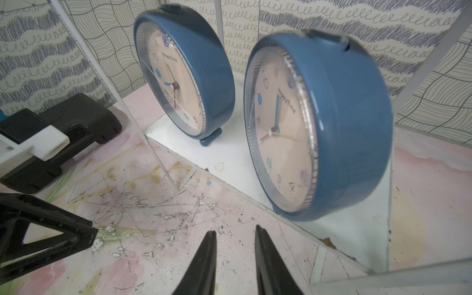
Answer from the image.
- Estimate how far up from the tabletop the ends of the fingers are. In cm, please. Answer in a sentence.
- I'd estimate 21.6 cm.
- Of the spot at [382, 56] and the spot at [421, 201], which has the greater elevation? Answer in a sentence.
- The spot at [382, 56] is higher.
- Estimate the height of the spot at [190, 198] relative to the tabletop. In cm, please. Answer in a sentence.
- Its height is 0.0 cm.
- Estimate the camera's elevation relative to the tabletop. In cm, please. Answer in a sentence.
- It's 32.1 cm up.
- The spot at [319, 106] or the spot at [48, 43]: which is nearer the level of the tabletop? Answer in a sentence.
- The spot at [48, 43] is lower.
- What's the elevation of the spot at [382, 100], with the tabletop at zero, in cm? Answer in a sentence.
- Its height is 27.4 cm.
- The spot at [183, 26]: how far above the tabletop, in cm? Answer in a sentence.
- It's 28.1 cm up.
